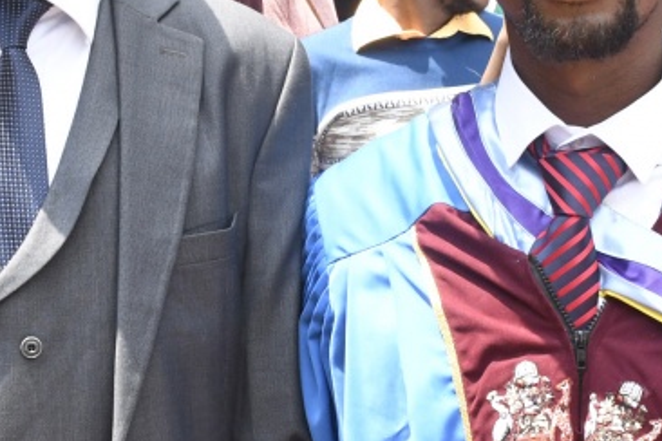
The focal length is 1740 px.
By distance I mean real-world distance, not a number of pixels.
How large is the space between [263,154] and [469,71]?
1.95m

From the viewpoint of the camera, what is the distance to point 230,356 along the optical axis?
2352 mm

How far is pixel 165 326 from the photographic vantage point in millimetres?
2261

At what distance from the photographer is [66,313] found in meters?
2.23

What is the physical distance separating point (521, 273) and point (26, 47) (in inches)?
28.7

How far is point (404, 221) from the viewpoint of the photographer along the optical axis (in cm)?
245

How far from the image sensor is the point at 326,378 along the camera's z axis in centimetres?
241

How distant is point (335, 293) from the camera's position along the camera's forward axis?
2.41 metres

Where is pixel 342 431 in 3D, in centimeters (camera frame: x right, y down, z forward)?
(2, 28, 233)

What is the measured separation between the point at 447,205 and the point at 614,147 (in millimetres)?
244

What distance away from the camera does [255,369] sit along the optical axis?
2362 millimetres

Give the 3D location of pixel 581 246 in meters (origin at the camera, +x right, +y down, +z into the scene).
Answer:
(0.33, 0.03, 2.32)

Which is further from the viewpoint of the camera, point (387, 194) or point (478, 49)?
point (478, 49)

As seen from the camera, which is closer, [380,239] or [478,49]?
[380,239]

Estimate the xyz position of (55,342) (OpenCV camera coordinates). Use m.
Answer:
(-0.35, 0.16, 2.22)

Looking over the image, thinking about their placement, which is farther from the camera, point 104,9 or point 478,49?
point 478,49

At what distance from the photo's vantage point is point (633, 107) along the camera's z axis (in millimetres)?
2442

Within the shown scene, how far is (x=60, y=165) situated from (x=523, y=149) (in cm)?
65

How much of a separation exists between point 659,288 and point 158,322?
2.14 ft

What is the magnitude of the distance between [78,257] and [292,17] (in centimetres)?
388

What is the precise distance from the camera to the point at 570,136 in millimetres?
2462
